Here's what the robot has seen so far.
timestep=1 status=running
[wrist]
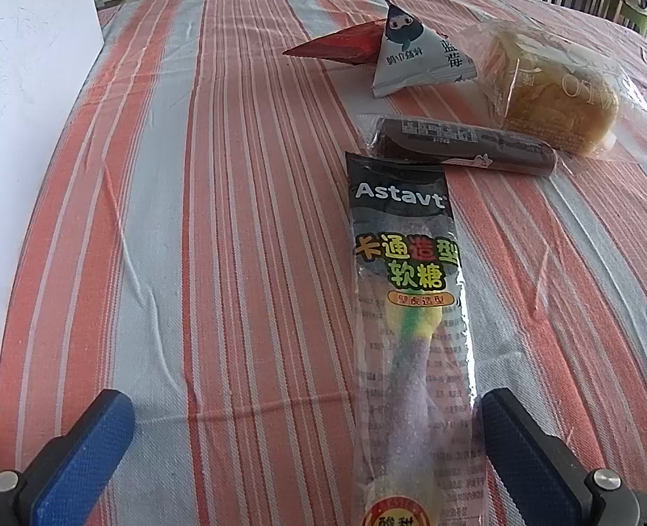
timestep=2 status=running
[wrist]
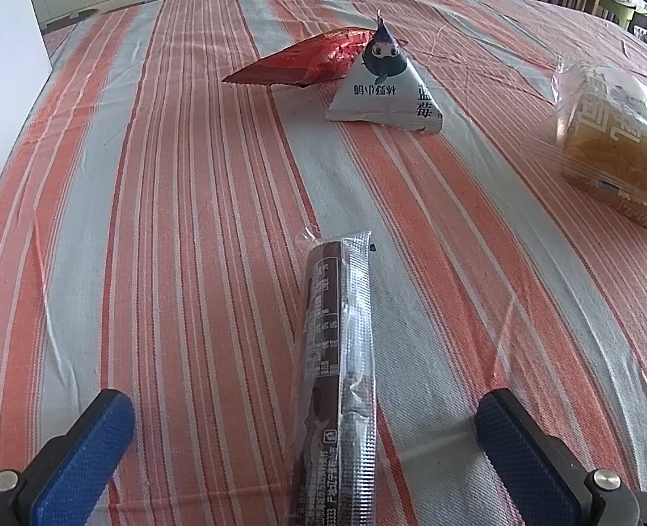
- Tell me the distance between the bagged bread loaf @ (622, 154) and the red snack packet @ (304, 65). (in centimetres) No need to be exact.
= 16
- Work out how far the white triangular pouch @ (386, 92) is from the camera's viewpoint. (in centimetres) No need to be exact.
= 18
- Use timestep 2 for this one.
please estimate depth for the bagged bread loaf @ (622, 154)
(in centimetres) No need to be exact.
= 14
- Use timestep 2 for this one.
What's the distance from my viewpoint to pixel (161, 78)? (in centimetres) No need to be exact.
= 23
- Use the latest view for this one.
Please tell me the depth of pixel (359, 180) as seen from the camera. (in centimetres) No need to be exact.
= 17
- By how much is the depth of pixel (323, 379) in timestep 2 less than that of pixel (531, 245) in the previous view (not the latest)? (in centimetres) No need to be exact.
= 5
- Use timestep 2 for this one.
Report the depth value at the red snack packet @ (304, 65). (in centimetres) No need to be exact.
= 18
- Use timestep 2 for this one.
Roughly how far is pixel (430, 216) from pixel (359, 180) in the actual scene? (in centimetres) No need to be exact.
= 3
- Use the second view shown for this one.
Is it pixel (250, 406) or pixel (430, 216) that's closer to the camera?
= pixel (250, 406)
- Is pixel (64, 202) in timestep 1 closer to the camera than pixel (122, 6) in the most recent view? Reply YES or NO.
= YES.
